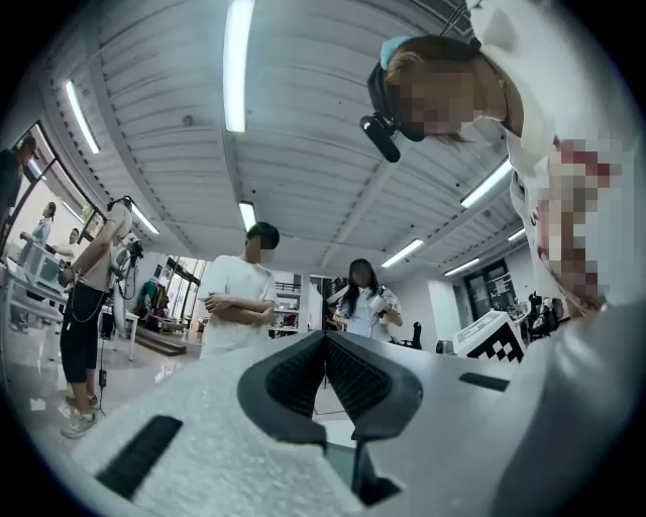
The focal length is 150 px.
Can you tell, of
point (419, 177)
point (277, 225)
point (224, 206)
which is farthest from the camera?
point (277, 225)

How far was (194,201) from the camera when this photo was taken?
86.36 inches

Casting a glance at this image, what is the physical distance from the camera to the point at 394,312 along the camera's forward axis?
43.15 inches

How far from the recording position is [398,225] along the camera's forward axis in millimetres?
2838

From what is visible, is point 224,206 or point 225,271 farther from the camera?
point 224,206

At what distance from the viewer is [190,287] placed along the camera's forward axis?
451.8cm

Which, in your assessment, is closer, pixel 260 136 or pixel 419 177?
pixel 260 136

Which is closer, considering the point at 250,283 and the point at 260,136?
the point at 250,283

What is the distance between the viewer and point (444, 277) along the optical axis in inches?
178.60

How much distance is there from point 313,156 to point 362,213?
3.791 feet

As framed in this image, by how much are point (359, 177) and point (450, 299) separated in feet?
16.87

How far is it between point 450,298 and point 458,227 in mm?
3083

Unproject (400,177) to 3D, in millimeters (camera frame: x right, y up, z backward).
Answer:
(1090, 1161, -1886)

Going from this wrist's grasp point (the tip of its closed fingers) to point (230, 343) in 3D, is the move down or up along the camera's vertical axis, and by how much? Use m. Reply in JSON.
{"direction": "down", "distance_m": 0.343}

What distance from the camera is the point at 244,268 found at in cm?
85.3

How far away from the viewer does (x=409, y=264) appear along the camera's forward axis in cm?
412.8

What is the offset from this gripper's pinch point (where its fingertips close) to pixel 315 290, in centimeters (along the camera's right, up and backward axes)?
(-28.7, -102.7, -497.5)

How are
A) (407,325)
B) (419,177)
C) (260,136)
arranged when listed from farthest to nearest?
(407,325)
(419,177)
(260,136)

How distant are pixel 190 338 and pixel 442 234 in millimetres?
7723

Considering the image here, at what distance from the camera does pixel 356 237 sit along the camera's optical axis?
323.9cm

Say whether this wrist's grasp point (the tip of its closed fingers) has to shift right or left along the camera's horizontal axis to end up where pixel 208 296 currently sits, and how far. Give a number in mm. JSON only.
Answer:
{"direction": "left", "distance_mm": 564}

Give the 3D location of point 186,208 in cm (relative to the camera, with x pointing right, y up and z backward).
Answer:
(-270.7, 98.8, -231.6)

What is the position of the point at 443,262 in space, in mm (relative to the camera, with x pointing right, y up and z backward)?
(3948, -115, -4258)

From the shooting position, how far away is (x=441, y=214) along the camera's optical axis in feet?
8.08

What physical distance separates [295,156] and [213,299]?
6.036 ft

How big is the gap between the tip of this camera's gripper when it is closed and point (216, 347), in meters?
0.75

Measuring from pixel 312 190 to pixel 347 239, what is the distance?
1.46 meters
